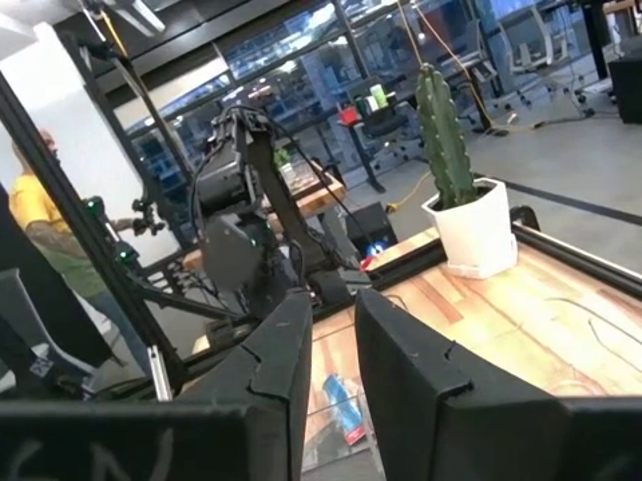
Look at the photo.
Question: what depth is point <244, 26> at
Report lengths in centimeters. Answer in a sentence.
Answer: In camera coordinates, point <244, 26> has a depth of 453.6 cm.

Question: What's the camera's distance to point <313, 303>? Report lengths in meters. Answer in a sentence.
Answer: The range from the camera to point <313, 303> is 0.908 m.

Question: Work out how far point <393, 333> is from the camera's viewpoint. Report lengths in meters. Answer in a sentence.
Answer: The z-distance from the camera to point <393, 333> is 0.081 m.

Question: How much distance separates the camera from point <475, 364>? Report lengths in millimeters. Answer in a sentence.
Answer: Point <475, 364> is at a depth of 69 mm.

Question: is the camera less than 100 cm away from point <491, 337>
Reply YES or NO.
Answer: YES

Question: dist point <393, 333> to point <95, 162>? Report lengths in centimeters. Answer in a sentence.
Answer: From point <393, 333> to point <95, 162> it is 414.0 cm.

